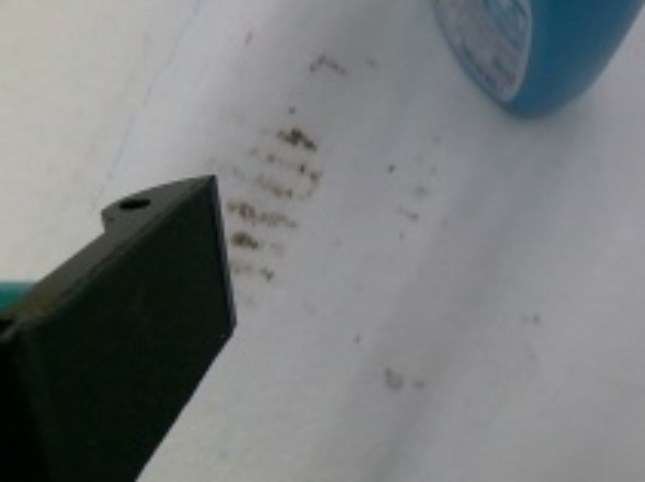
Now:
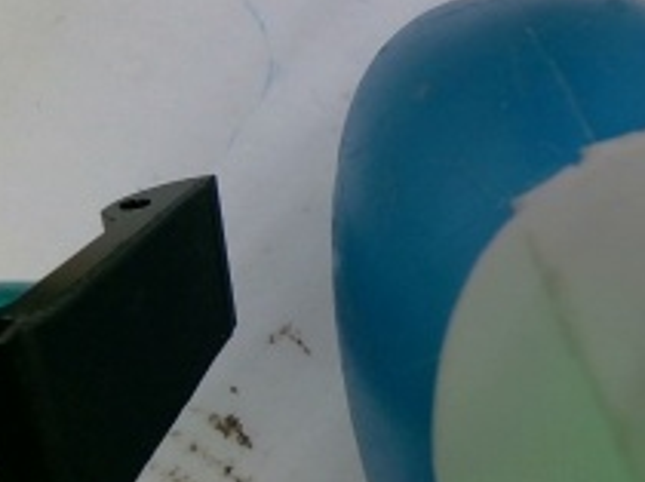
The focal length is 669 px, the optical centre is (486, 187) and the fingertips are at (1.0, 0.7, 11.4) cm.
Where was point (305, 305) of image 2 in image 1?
[334, 39]
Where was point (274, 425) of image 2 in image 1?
[330, 129]
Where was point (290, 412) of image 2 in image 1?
[340, 119]
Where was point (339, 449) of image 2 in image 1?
[385, 137]
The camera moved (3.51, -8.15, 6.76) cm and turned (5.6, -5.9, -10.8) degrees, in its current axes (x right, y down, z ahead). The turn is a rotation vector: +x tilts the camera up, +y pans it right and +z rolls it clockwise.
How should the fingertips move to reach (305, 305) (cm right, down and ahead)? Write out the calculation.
Match in image 1: (334, 39)
Lens distortion: small
With the camera's turn undone = (334, 39) rotated by (-5.6, 5.9, 10.8) degrees = (430, 89)
Parallax in y = 89 - 305 = -216 px
Pixels from centre = 89 - 187 = -98 px
Depth = (focal length * move down - pixels from centre * move ahead) / parallax = (669 * (-8.15) - (-98) * 6.76) / (-216) = (-5452.35 - (-662.48)) / (-216) = -4789.87 / (-216) = 22.2 cm
Right of the camera = (x - centre x) * depth / focal length = (305 - 486) * 22.2 / 669 = -6.0 cm
Down from the camera = (y - centre y) * depth / focal length = (305 - 187) * 22.2 / 669 = 3.9 cm
Offset = (right, down, depth) - fingertips = (-6.0, 3.9, 22.2) - (1.0, 0.7, 11.4) = (-7.0, 3.2, 10.8) cm
Would closing now pinch that exact spot? no
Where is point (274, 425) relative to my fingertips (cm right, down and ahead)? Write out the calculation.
Match in image 1: (330, 129)
Lens distortion: small
With the camera's turn undone = (330, 129) rotated by (-5.6, 5.9, 10.8) degrees = (409, 174)
Parallax in y = 174 - 425 = -251 px
Pixels from centre = 174 - 187 = -13 px
Depth = (focal length * move down - pixels from centre * move ahead) / parallax = (669 * (-8.15) - (-13) * 6.76) / (-251) = (-5452.35 - (-87.88)) / (-251) = -5364.47 / (-251) = 21.4 cm
Right of the camera = (x - centre x) * depth / focal length = (274 - 486) * 21.4 / 669 = -6.8 cm
Down from the camera = (y - centre y) * depth / focal length = (425 - 187) * 21.4 / 669 = 7.6 cm
Offset = (right, down, depth) - fingertips = (-6.8, 7.6, 21.4) - (1.0, 0.7, 11.4) = (-7.8, 6.9, 10.0) cm
Would closing now pinch that exact spot? no
